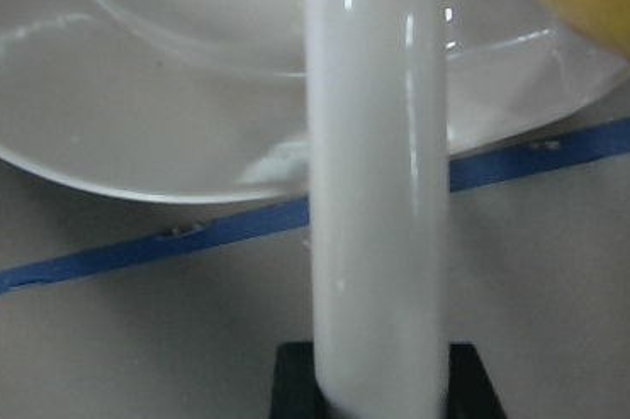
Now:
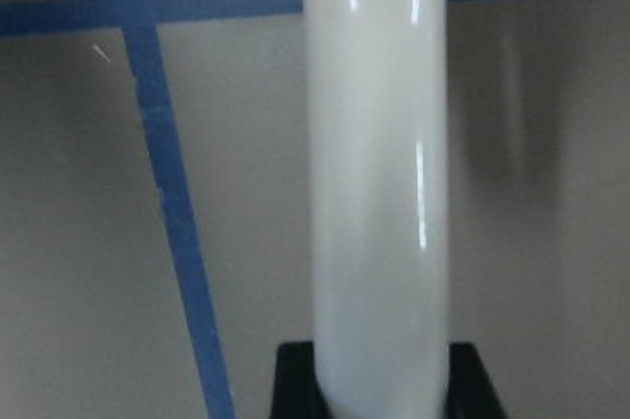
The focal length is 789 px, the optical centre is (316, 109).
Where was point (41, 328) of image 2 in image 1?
out of view
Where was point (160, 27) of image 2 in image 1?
hidden
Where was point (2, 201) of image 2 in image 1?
[253, 377]
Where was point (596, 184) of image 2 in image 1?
out of view
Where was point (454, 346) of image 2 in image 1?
on the gripper
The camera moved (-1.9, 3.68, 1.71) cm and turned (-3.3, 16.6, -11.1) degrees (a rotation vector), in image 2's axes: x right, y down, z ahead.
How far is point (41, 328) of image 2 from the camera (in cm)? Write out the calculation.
In image 1: out of view, so can't triangulate
Depth ≈ 26.7 cm
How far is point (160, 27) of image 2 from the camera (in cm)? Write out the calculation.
In image 1: hidden, so can't triangulate
Depth ≈ 21.5 cm
